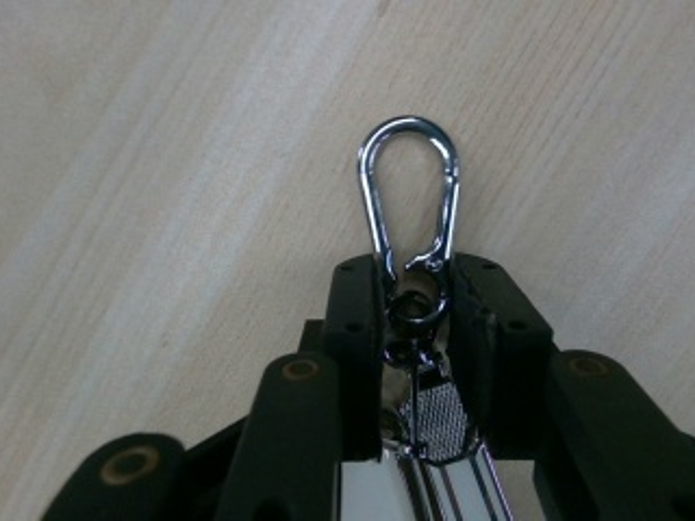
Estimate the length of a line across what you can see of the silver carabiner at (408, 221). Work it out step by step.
True size ≈ 1.8 cm
Opposite edges: (370, 221), (452, 221)
Apparent size = 452 − 370 = 82 px
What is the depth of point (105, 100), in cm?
10.4
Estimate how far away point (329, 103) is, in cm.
10.4
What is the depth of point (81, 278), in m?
0.111
